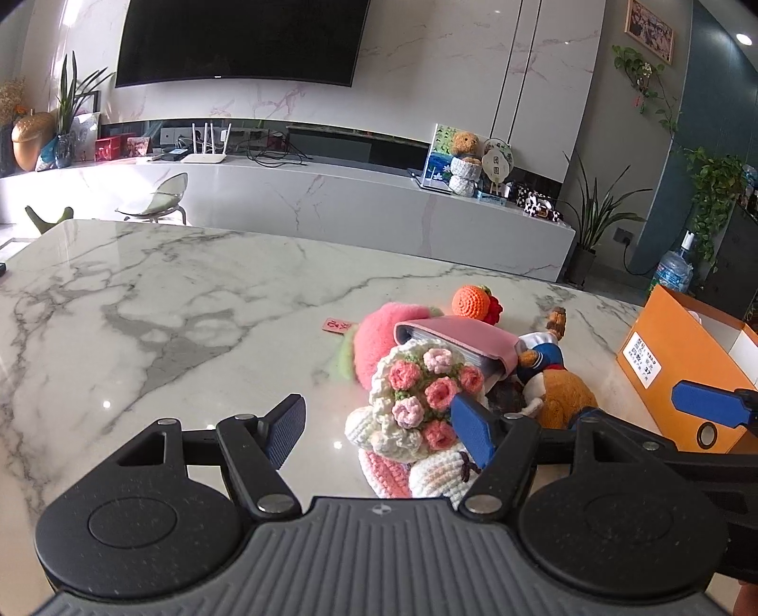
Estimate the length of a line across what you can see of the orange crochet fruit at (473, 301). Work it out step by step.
Physical size ≈ 5.8 cm
Edges: (453, 296), (502, 310)
Apparent size = sqrt((502 - 453)^2 + (310 - 296)^2) = 51 px
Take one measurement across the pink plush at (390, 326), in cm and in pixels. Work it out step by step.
Physical size ≈ 6.6 cm
Edges: (354, 366), (413, 303)
Apparent size = sqrt((413 - 354)^2 + (366 - 303)^2) = 86 px
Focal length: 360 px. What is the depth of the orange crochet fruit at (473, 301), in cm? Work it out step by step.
Depth = focal length * physical size / apparent size = 360 * 5.8 / 51 = 40.9 cm
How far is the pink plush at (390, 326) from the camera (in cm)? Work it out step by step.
Depth = focal length * physical size / apparent size = 360 * 6.6 / 86 = 27.6 cm
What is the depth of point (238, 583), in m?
0.041
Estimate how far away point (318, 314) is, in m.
0.353
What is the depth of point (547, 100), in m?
1.420
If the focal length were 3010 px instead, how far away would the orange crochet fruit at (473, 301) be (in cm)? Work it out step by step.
Depth = focal length * physical size / apparent size = 3010 * 5.8 / 51 = 342.3 cm
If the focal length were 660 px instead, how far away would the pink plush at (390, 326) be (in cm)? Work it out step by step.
Depth = focal length * physical size / apparent size = 660 * 6.6 / 86 = 50.7 cm
